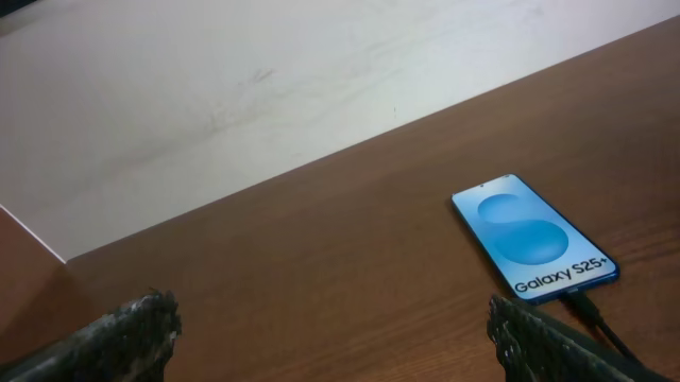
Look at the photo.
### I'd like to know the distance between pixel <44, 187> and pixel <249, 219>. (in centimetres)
about 39.8 cm

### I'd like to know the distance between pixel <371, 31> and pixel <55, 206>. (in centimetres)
about 64.8 cm

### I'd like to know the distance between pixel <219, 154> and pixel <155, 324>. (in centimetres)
about 56.5 cm

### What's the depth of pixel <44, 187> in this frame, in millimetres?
about 614 mm

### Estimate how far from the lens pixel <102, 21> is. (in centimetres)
about 50.8 cm

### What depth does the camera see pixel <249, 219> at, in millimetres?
about 546 mm

